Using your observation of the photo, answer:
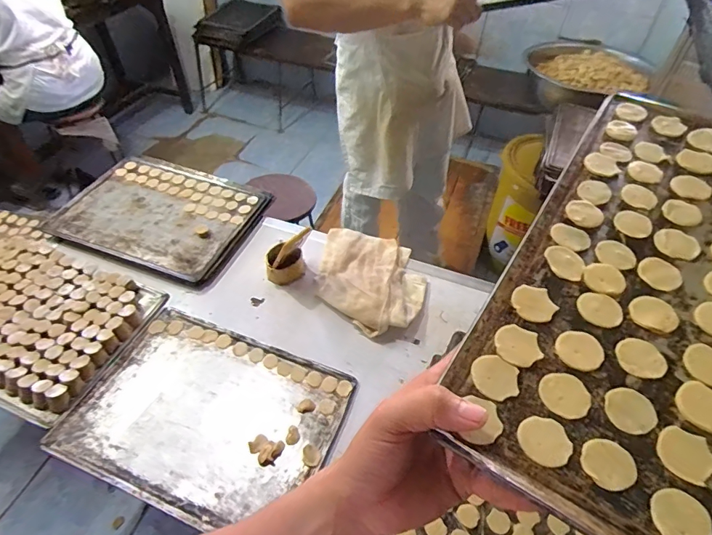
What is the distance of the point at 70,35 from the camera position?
1.799 m

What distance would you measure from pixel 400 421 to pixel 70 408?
75.9 cm

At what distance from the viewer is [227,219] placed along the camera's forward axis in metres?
1.096

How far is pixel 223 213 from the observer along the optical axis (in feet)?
3.618

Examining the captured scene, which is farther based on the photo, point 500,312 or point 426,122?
point 426,122

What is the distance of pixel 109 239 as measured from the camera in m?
1.040

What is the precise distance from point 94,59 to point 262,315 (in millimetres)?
1654

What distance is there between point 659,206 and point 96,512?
166.5 centimetres

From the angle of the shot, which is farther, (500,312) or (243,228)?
(243,228)

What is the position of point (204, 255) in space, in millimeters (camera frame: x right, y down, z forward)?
(-351, -28, 1008)

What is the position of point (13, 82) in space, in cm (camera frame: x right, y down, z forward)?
(-132.5, -71.5, 168.5)

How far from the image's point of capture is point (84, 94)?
1.915 m

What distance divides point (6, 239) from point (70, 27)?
3.284 feet

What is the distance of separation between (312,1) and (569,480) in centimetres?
87.0

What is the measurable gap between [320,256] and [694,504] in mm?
920

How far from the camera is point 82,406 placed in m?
0.785

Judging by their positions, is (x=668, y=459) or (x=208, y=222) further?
(x=208, y=222)

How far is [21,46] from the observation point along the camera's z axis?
1.671m

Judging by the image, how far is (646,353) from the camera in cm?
30.3

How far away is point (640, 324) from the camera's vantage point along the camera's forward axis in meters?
0.318

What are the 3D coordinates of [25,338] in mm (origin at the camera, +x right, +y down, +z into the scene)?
(-641, 137, 845)

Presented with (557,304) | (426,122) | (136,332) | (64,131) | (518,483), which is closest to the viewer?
(518,483)

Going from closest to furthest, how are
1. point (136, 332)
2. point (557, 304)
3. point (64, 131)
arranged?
point (557, 304), point (136, 332), point (64, 131)
